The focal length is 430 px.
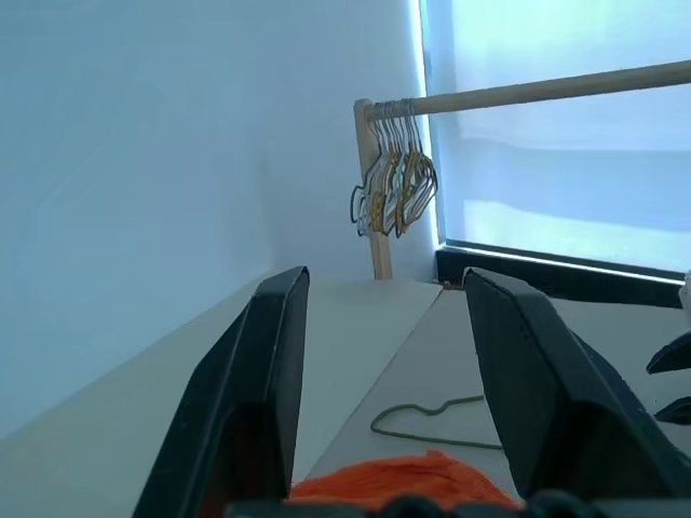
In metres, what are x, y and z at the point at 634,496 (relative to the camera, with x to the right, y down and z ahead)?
(0.044, 0.036, 0.063)

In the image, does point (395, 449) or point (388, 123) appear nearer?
point (395, 449)

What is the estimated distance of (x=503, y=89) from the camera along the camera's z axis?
0.691 meters

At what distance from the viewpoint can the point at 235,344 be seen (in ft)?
0.222

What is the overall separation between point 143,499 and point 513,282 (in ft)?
0.243

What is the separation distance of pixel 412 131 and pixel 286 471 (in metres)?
0.861

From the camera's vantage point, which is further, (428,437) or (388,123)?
(388,123)

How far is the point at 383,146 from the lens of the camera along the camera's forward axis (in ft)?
2.746

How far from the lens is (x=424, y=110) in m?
0.782

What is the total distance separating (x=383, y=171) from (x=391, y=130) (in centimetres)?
8.3

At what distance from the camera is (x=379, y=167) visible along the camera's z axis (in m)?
0.821

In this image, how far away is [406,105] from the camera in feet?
2.570

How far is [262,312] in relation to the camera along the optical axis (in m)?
0.073

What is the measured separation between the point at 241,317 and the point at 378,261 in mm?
829

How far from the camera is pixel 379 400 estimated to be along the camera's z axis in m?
0.530

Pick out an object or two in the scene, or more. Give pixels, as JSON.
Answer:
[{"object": "hanger", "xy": [432, 416]}]

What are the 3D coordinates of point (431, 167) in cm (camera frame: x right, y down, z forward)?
(18.4, -19.5, 91.6)
